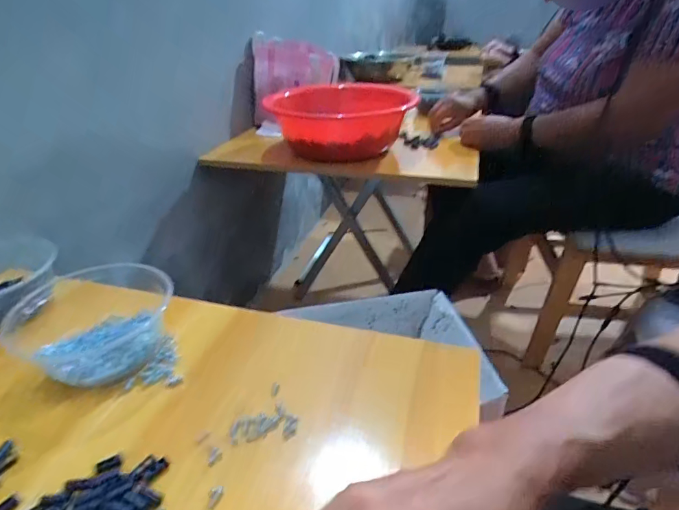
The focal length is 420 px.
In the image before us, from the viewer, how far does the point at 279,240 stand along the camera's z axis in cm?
140.2

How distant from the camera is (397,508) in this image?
0.584 feet

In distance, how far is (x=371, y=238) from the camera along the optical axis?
5.232 ft

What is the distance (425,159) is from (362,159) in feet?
0.480

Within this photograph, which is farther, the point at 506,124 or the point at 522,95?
the point at 522,95

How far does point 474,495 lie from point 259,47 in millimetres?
1087

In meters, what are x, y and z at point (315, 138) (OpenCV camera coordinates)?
(-0.048, -0.234, 0.837)

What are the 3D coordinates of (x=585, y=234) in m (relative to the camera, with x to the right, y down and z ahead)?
(0.477, -0.041, 0.805)

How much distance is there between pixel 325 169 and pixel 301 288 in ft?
1.719

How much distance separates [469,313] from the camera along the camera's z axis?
48.62 inches

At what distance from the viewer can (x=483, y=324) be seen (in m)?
1.183

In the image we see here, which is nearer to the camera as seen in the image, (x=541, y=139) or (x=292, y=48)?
(x=541, y=139)

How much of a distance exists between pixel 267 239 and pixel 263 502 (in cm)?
112.6

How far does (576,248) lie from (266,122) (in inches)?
31.76

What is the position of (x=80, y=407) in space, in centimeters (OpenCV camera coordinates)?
(-21.8, 12.9, 35.2)

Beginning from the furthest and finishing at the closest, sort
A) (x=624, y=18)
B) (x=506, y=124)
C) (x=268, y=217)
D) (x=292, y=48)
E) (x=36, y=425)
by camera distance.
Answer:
(x=268, y=217), (x=292, y=48), (x=506, y=124), (x=624, y=18), (x=36, y=425)

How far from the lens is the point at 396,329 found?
86.3 cm

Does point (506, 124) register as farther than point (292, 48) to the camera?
No

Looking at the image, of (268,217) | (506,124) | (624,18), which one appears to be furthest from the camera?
(268,217)

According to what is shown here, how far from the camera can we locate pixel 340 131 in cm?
81.3

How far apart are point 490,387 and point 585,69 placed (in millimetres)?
599

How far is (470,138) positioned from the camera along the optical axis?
904 mm

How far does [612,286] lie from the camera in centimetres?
83.7
